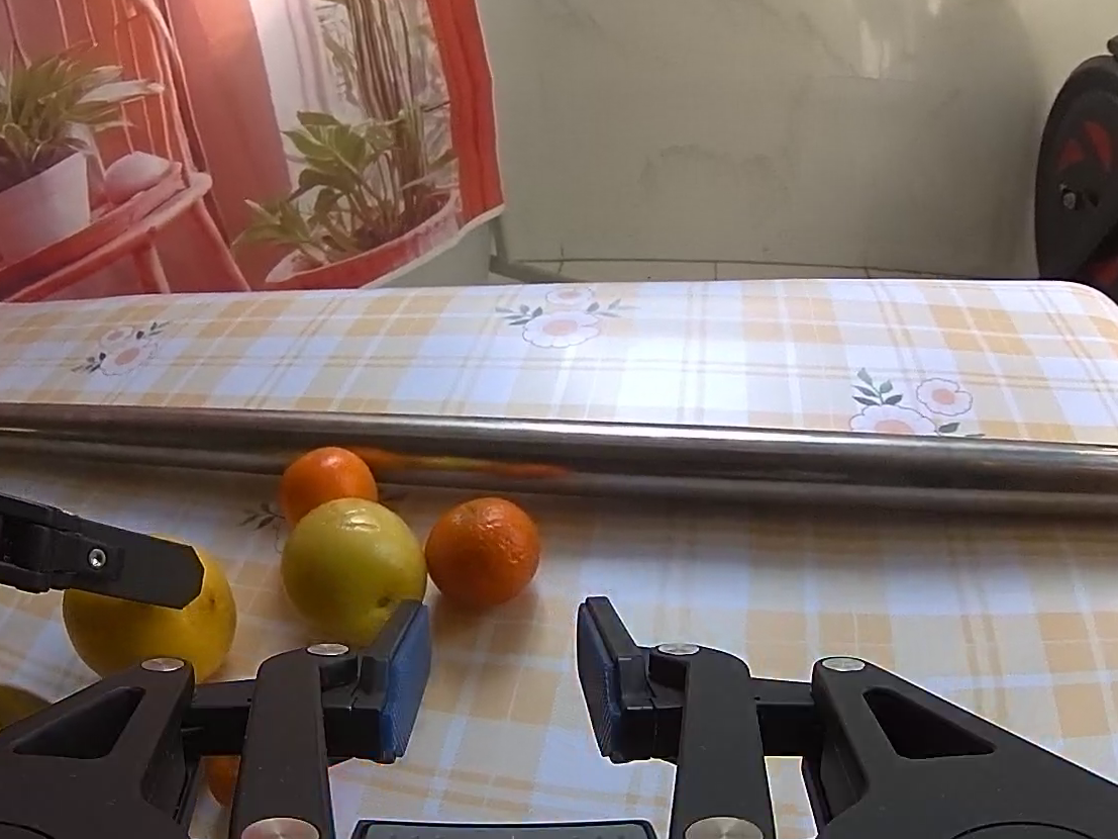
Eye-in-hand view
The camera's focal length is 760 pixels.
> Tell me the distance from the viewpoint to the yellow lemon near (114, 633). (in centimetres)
20.5 cm or so.
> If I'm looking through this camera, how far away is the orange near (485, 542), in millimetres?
I'd say 233 mm.
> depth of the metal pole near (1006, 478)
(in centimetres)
22.4 cm.
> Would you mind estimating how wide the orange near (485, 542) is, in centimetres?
My estimate is 3.6 cm.
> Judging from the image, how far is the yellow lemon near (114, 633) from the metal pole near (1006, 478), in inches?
Roughly 11.9 in.
